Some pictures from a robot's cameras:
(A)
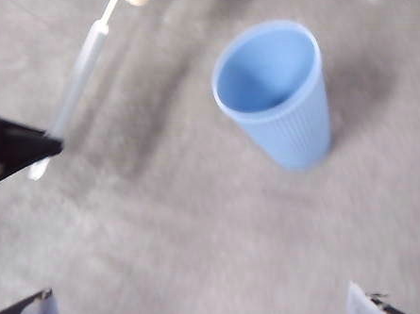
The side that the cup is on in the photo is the right.
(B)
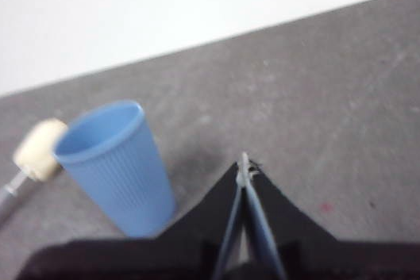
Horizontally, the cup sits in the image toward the left.
